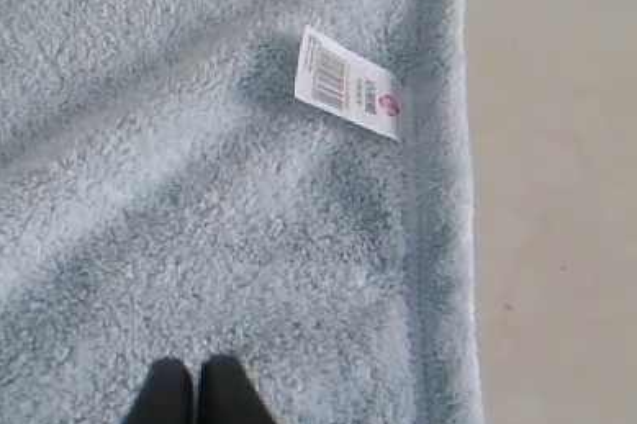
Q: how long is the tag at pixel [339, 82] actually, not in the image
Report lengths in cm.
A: I'd say 3.9 cm.
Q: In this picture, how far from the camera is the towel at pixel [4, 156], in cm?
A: The depth is 25.4 cm.
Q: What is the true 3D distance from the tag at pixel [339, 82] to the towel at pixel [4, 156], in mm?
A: It's about 113 mm.
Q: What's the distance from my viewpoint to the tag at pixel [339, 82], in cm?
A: I'd say 27.3 cm.
